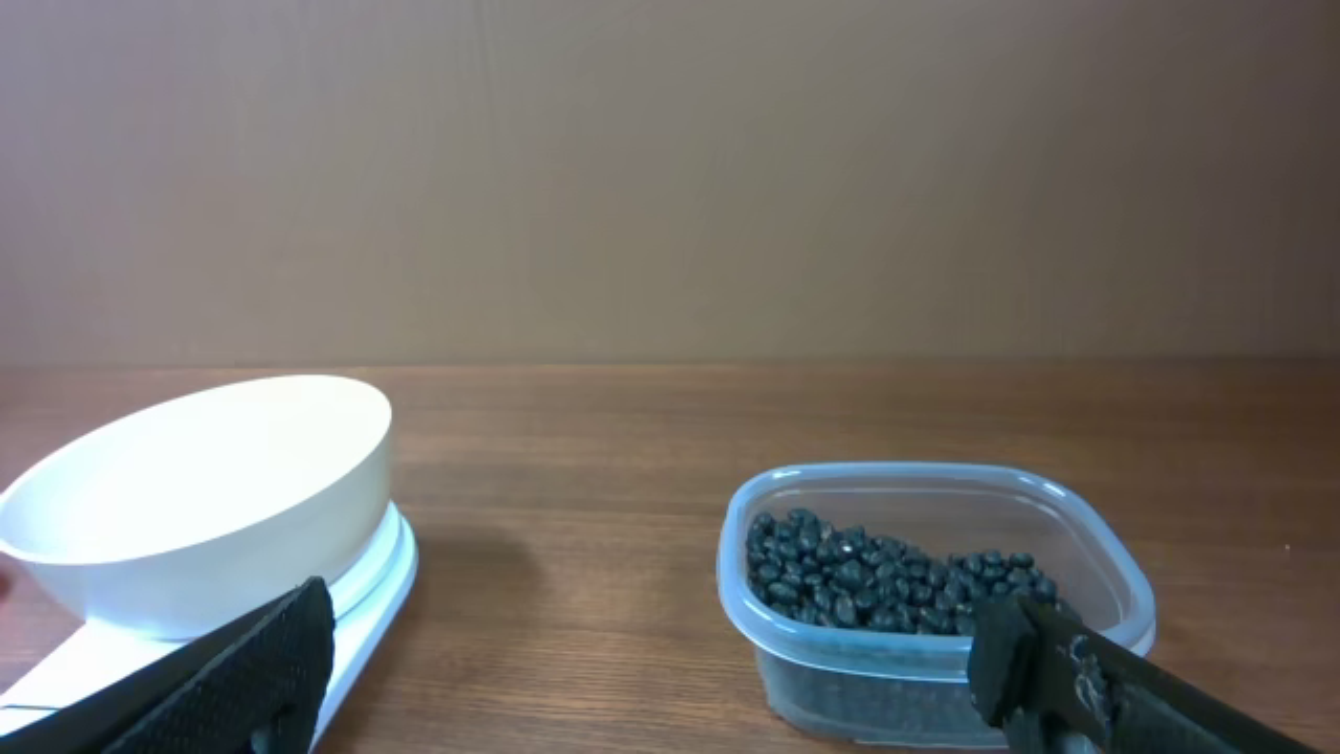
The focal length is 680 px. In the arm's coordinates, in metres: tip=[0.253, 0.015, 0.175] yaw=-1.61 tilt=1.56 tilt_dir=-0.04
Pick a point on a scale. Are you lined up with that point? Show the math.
Scale: pixel (99, 656)
Spot straight below the gripper: below the image
Error right in the image ≈ -0.276 m
Error up in the image ≈ 0.159 m
Image right, in the arm's axes = (cos(yaw), sin(yaw)) = (cos(-1.61), sin(-1.61)) = (-0.039, -0.999)
Image up, in the arm's axes = (-sin(yaw), cos(yaw)) = (0.999, -0.039)
Move = error right × image right + error up × image up = -0.276 × (-0.039, -0.999) + 0.159 × (0.999, -0.039) = (0.170, 0.270) m
Goal = tip + move = (0.253, 0.015) + (0.170, 0.270) = (0.423, 0.285) m
Length of the move = √(0.170² + 0.270²) = 0.319 m
Lined up (within 0.02 m)? 0.319 ≥ 0.02, so no
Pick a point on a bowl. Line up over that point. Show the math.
Bowl: pixel (212, 501)
Spot straight below the gripper: below the image
Error right in the image ≈ -0.255 m
Error up in the image ≈ 0.232 m
Image right, in the arm's axes = (cos(yaw), sin(yaw)) = (cos(-1.61), sin(-1.61)) = (-0.039, -0.999)
Image up, in the arm's axes = (-sin(yaw), cos(yaw)) = (0.999, -0.039)
Move = error right × image right + error up × image up = -0.255 × (-0.039, -0.999) + 0.232 × (0.999, -0.039) = (0.242, 0.246) m
Goal = tip + move = (0.253, 0.015) + (0.242, 0.246) = (0.495, 0.261) m
Length of the move = √(0.242² + 0.246²) = 0.345 m
Already lined up (within 0.02 m)? 0.345 ≥ 0.02, so no
